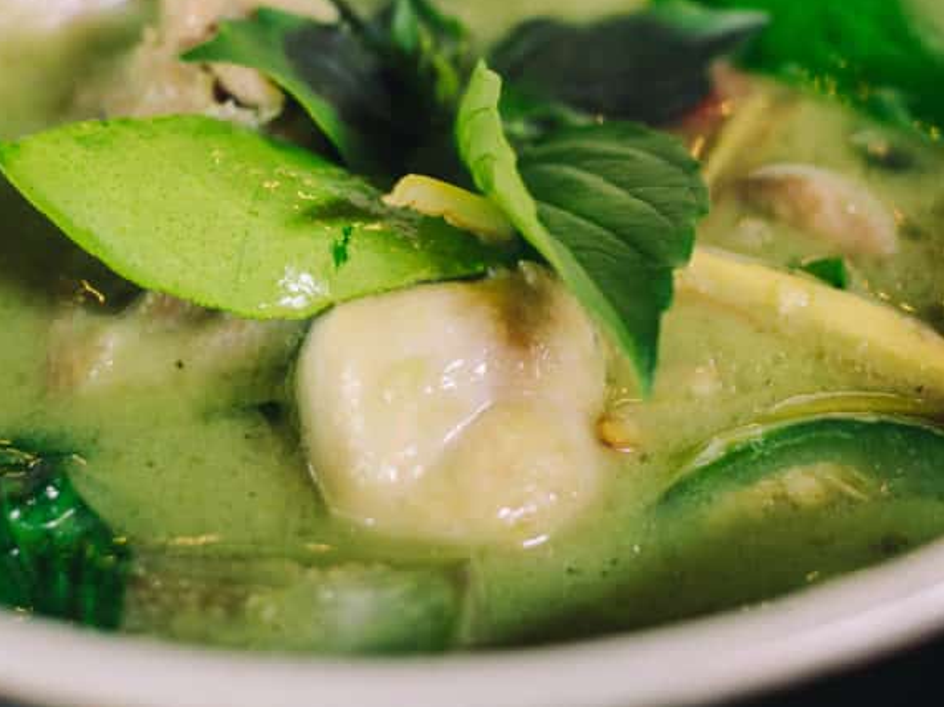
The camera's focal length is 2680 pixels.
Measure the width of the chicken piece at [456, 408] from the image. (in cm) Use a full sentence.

Edge to edge, the chicken piece at [456, 408] spans 2.6 cm.

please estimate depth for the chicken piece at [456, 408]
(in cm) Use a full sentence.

The chicken piece at [456, 408] is at a depth of 23.4 cm.

